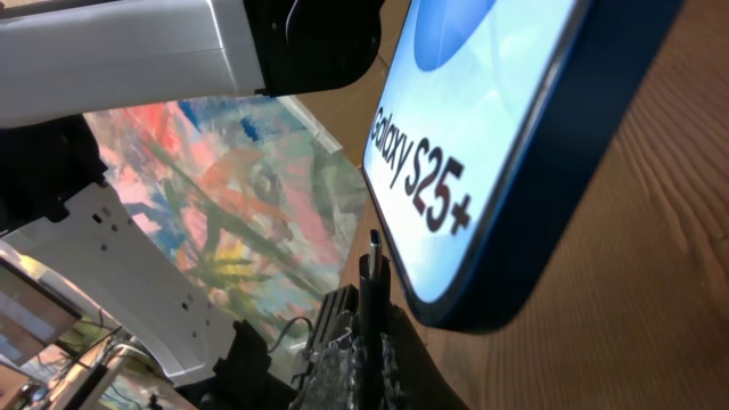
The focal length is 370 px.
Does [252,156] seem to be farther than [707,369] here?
Yes

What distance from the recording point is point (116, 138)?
1.023m

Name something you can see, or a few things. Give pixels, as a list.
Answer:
- charger plug (374, 253)

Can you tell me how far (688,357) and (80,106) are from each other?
41.3 cm

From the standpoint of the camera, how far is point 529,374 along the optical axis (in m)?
0.314

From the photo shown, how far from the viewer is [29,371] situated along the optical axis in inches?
76.47

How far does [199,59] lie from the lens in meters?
0.185

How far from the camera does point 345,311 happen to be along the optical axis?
541mm

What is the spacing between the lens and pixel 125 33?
18.1 cm

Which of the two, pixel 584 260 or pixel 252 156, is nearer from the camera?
pixel 584 260

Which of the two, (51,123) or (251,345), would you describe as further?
(251,345)

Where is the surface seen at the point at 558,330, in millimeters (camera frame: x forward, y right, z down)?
(323, 174, 112)

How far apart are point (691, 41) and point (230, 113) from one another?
85.1cm

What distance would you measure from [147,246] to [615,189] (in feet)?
1.509

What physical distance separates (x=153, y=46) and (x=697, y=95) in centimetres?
52.1

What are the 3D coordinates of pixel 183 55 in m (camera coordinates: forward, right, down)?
(0.185, -0.089, -0.074)

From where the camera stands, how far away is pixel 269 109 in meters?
0.865

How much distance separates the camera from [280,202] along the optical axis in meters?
1.043
